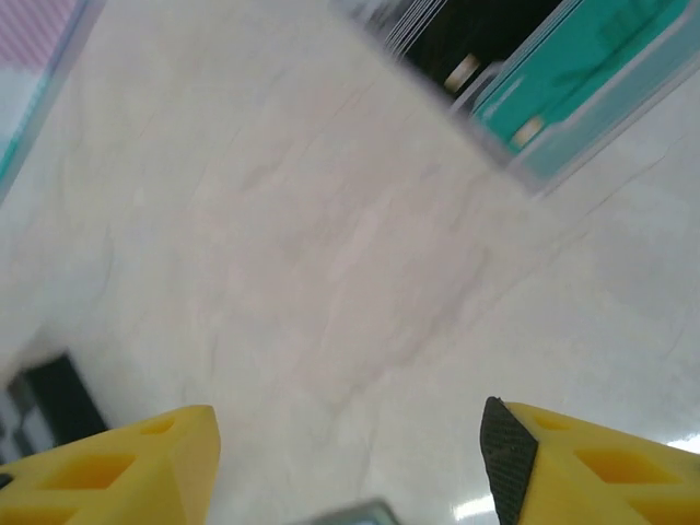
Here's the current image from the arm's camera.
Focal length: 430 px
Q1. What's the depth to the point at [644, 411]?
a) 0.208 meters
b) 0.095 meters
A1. a)

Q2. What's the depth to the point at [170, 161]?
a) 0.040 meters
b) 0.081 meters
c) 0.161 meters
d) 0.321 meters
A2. d)

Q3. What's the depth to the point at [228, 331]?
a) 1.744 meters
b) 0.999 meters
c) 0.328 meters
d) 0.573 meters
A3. c)

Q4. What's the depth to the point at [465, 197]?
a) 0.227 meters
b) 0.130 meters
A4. a)

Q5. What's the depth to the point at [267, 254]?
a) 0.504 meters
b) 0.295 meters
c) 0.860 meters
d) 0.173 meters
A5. b)

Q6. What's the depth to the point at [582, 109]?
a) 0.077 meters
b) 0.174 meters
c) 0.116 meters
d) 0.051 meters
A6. b)

